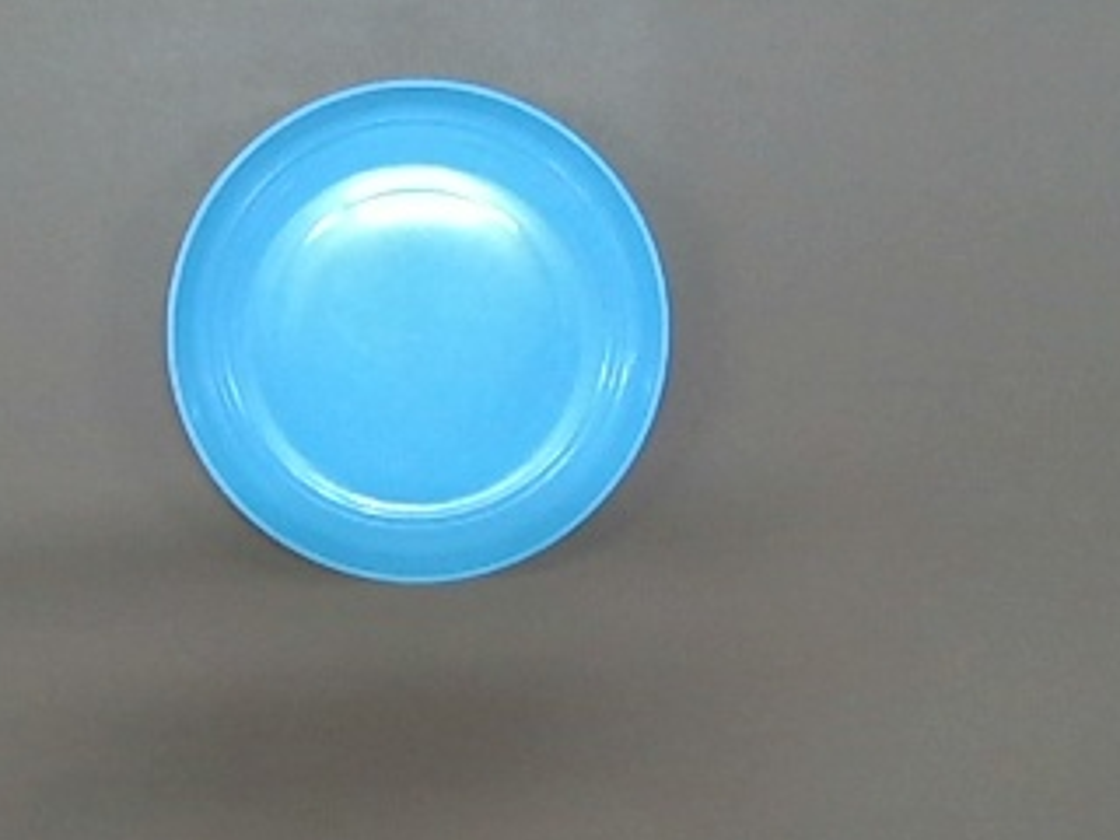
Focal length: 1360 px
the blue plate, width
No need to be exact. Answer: 20 cm.
